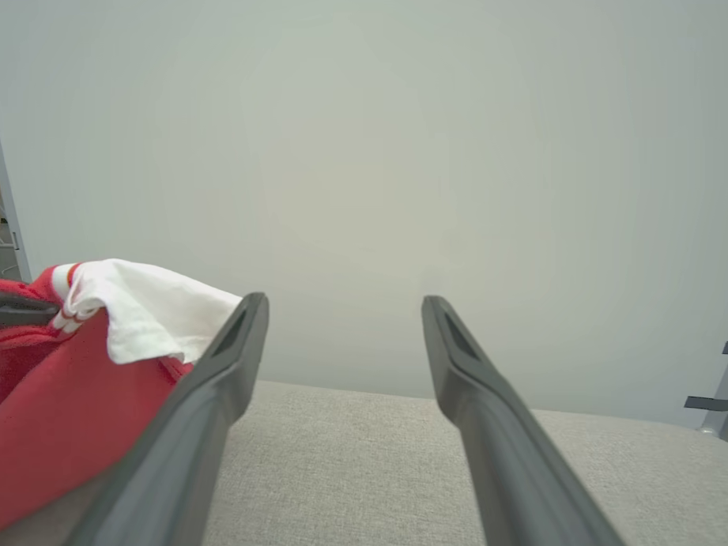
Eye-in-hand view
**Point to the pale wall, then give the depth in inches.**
x=380, y=144, 21 inches

